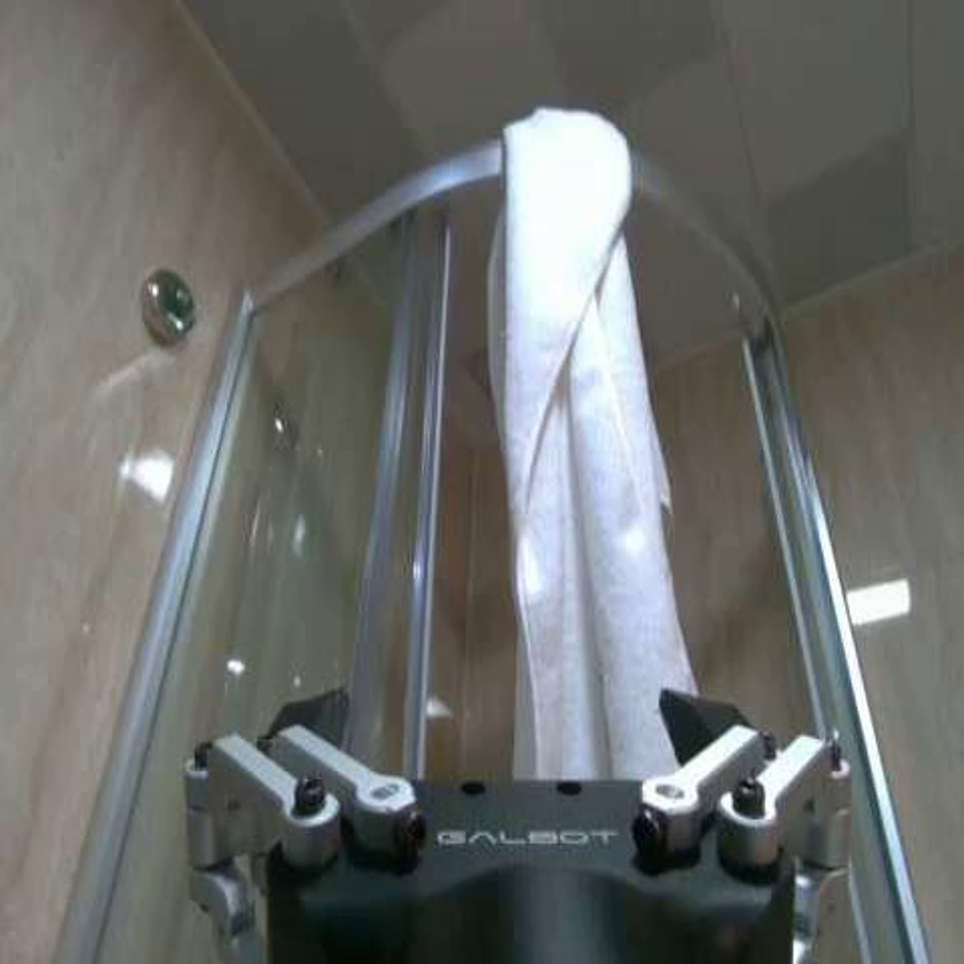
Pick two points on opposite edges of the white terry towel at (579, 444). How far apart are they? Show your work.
Actual size ≈ 14.7 cm
Edges: (503, 449), (657, 439)
Apparent size = √((657 − 503)² + (449 − 439)²) = 154 px
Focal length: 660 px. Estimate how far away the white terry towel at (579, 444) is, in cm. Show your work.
Distance = focal length × actual size ÷ apparent size = 660 × 14.7 ÷ 154 = 63.0 cm
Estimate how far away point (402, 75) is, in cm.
124.9
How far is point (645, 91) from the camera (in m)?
1.242
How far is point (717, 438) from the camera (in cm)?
151.6
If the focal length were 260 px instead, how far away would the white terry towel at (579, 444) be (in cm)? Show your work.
Distance = focal length × actual size ÷ apparent size = 260 × 14.7 ÷ 154 = 24.8 cm
